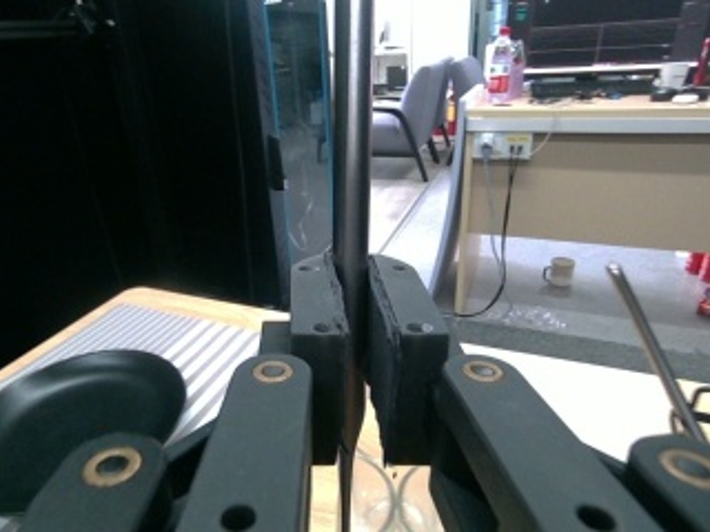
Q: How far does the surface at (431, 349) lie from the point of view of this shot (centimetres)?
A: It's 7.9 centimetres away.
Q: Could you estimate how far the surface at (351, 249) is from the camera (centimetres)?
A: Somewhere near 9.8 centimetres.
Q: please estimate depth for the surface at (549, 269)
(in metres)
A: 2.068 metres.
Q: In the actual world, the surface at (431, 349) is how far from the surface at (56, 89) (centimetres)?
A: That's roughly 153.1 centimetres.
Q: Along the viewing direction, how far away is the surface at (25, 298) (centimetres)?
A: Depth: 124.2 centimetres.
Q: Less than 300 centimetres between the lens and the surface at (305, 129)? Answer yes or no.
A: Yes.
